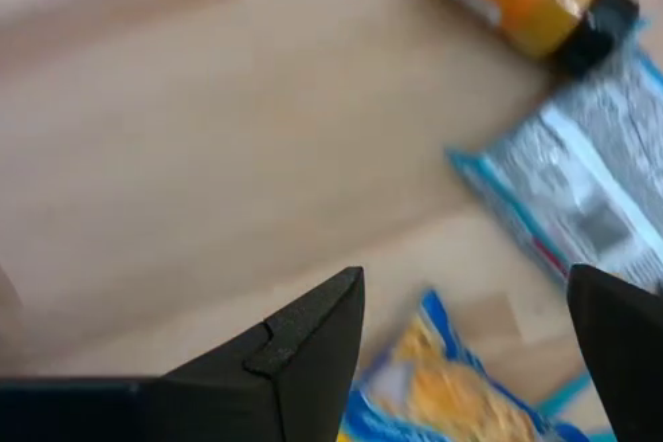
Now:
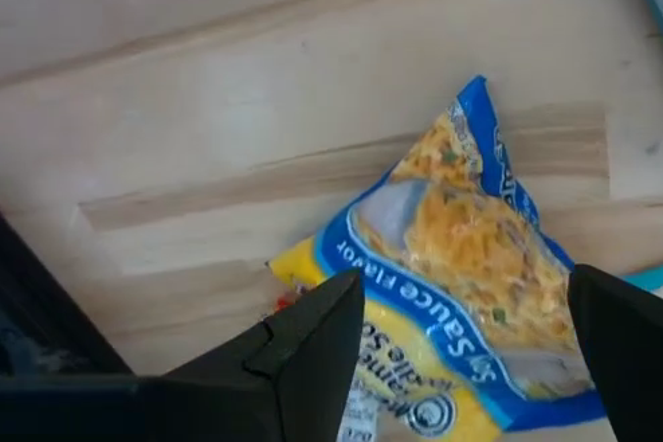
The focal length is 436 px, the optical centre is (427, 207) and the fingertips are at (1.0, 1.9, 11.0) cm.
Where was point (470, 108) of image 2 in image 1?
[430, 310]
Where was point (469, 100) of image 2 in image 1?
[428, 304]
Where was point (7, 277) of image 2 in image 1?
out of view
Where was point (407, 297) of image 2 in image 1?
out of view
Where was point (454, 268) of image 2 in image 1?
[440, 412]
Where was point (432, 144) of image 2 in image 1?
[413, 336]
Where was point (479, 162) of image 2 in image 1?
[443, 342]
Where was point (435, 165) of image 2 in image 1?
[417, 350]
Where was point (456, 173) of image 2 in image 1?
[431, 352]
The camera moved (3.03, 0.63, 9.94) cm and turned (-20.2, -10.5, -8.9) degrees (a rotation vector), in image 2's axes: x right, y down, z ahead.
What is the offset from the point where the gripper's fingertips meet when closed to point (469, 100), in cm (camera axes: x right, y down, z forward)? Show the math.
Same point in image 1: (428, 304)
Lens distortion: small
Corrected for the turn = (428, 304) rotated by (20.2, 10.5, 8.9) degrees = (506, 154)
Shift in y = 154 - 100 = 54 px
Pixels from centre = 154 - 207 = -53 px
Depth = (focal length × move down - pixels from centre × move ahead) / shift = (436 × 0.63 - (-53) × 9.94) / 54 = (274.68 - (-526.82)) / 54 = 801.5 / 54 = 14.8 cm
Right of the camera = (x - centre x) × depth / focal length = (469 - 427) × 14.8 / 436 = 1.4 cm
Down from the camera = (y - centre y) × depth / focal length = (100 - 207) × 14.8 / 436 = -3.6 cm
From the fingertips = (right, down, depth) - fingertips = (1.4, -3.6, 14.8) - (1.0, 1.9, 11.0) = (0.4, -5.5, 3.8) cm
Would closing now pinch that exact spot? no
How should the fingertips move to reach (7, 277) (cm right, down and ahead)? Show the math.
Same point in image 1: out of view, so can't triangulate
Estimated depth ≈ 22.5 cm
Right of the camera ≈ -22.0 cm
Down from the camera ≈ 3.7 cm
From the fingertips = (right, down, depth) - fingertips = (-22.0, 3.7, 22.5) - (1.0, 1.9, 11.0) = (-23.0, 1.8, 11.5) cm
Would closing now pinch that exact spot? no
